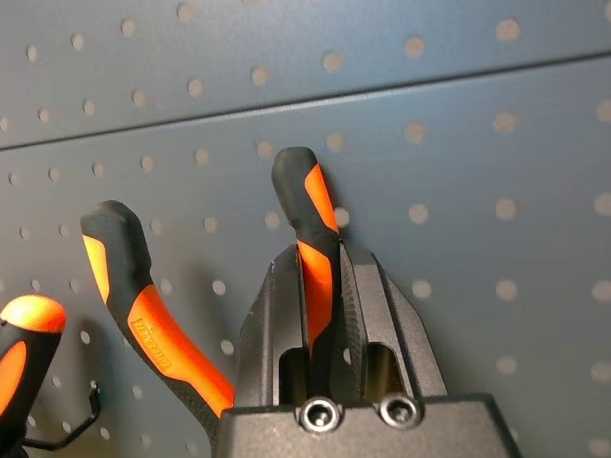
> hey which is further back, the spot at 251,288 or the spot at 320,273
The spot at 251,288
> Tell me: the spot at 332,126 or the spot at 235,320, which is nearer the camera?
The spot at 332,126
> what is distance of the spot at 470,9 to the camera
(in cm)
11.1 cm
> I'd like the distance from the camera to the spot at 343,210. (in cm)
13.0 cm
